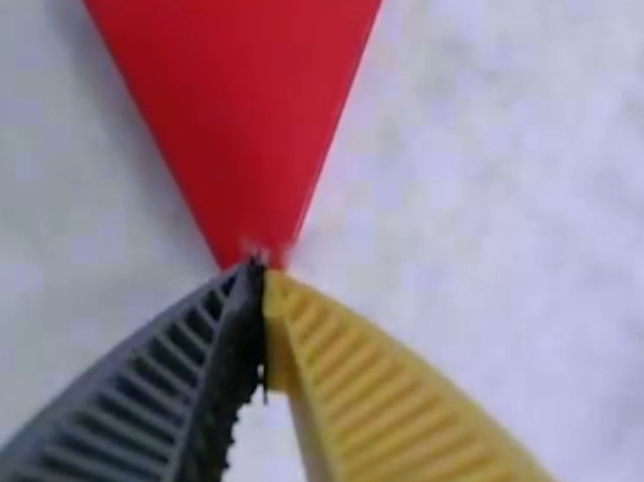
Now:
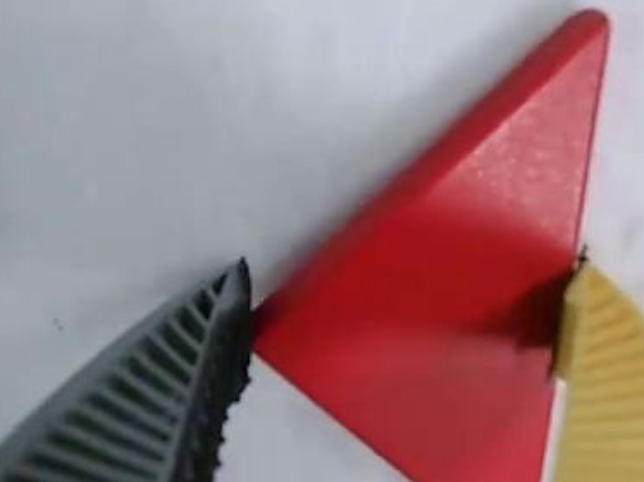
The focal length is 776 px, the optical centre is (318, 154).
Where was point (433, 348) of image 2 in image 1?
[231, 29]
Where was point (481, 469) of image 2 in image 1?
[238, 168]
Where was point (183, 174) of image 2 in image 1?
out of view
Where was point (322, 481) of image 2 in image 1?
[92, 161]
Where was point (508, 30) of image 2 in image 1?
out of view
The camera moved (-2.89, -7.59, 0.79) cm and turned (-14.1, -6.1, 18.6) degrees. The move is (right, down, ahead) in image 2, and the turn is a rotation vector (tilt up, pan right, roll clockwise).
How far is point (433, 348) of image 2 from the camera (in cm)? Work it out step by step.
Same point in image 1: (231, 29)
Lens distortion: small
Corrected for the turn = (231, 29) rotated by (14.1, 6.1, -18.6) degrees = (240, -150)
Disparity in y = -150 - 348 = -498 px
Pixels from centre = -150 - 154 = -304 px
Depth = (focal length * move down - pixels from centre * move ahead) / disparity = (776 * (-7.59) - (-304) * 0.79) / (-498) = (-5889.84 - (-240.16)) / (-498) = -5649.68 / (-498) = 11.3 cm
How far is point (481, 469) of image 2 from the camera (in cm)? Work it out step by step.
Same point in image 1: (238, 168)
Lens distortion: small
Corrected for the turn = (238, 168) rotated by (14.1, 6.1, -18.6) degrees = (296, -10)
Disparity in y = -10 - 469 = -479 px
Pixels from centre = -10 - 154 = -164 px
Depth = (focal length * move down - pixels from centre * move ahead) / disparity = (776 * (-7.59) - (-164) * 0.79) / (-479) = (-5889.84 - (-129.56)) / (-479) = -5760.28 / (-479) = 12.0 cm
